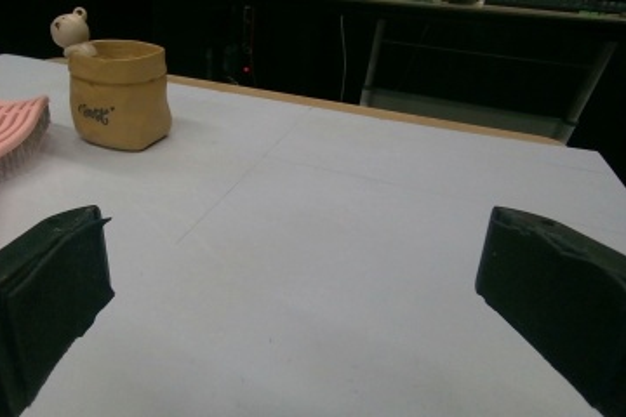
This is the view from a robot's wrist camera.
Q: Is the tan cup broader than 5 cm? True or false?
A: True
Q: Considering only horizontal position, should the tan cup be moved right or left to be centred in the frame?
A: right
